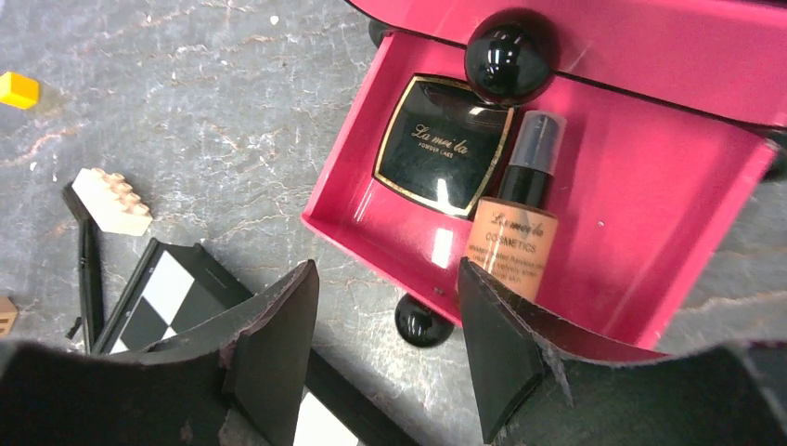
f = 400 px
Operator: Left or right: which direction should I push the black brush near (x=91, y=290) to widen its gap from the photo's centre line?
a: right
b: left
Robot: b
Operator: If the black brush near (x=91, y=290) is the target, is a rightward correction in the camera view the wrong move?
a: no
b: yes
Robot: b
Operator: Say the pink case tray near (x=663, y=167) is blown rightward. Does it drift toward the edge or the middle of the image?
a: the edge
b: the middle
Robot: a
